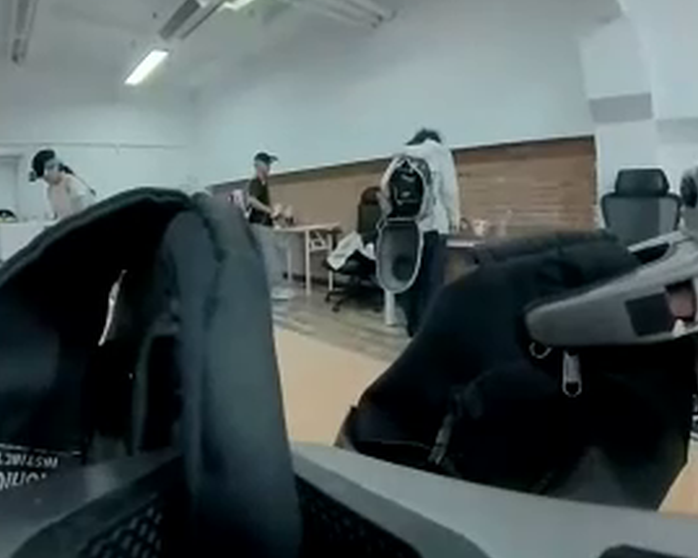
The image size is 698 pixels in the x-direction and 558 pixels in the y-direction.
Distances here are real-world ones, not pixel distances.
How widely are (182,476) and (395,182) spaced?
271.4 cm

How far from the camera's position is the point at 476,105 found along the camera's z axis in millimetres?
3331

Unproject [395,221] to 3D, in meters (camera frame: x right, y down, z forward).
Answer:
(0.329, -0.392, 2.736)

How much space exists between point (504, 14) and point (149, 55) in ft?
12.801

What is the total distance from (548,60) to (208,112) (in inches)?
196.20

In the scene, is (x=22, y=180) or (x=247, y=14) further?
(x=22, y=180)

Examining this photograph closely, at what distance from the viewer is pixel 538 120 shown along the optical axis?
3.048 meters

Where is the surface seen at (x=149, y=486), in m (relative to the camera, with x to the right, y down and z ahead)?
(-0.040, 0.045, 0.071)

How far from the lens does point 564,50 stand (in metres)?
2.748

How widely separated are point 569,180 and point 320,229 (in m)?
2.657

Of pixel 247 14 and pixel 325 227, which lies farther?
pixel 325 227

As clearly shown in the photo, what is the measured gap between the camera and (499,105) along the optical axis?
10.527ft

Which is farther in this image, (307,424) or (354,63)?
(354,63)

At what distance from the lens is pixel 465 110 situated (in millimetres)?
3398

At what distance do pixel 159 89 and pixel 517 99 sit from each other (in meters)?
5.250

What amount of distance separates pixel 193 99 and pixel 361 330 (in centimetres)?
520.0

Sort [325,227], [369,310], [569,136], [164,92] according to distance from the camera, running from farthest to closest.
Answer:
[164,92] > [325,227] > [369,310] > [569,136]

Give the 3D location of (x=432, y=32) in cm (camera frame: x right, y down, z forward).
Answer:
(87.4, -229.3, 336.1)

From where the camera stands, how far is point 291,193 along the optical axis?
503.9 cm

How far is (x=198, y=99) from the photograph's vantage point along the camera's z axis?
5.882 metres

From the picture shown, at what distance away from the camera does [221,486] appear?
0.074 m

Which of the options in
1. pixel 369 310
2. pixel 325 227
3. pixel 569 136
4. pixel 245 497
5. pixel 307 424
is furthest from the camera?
pixel 325 227

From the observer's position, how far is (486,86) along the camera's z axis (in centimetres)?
322.7
